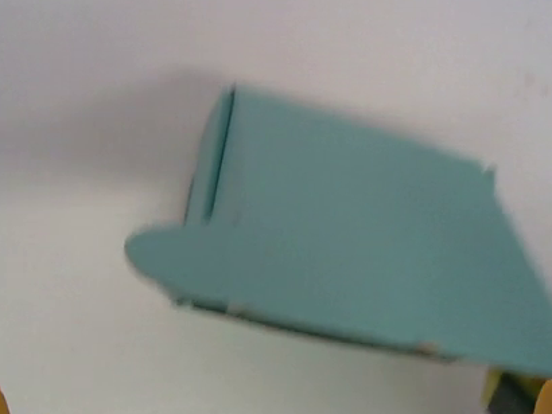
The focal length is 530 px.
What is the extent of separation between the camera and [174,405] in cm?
25.0

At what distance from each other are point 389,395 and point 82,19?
0.862 ft

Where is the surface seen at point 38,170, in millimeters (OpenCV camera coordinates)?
(-117, -18, 256)

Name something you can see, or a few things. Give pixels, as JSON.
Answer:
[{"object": "paper box", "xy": [360, 235]}]

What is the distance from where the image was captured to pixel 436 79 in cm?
35.0

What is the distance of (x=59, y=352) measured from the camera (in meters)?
0.24

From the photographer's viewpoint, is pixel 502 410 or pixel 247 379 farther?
pixel 247 379

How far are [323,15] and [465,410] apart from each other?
250mm

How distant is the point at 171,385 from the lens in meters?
0.25

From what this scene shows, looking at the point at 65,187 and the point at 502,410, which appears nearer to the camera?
the point at 502,410

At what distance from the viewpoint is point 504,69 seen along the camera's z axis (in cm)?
37.1

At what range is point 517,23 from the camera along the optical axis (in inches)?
15.19

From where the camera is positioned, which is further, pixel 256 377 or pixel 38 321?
pixel 256 377

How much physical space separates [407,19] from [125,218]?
227 millimetres

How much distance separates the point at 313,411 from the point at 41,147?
0.19m

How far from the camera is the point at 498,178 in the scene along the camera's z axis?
34.7 cm

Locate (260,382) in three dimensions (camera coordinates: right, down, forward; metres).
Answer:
(-0.008, 0.089, 0.266)

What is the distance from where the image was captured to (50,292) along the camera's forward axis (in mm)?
245
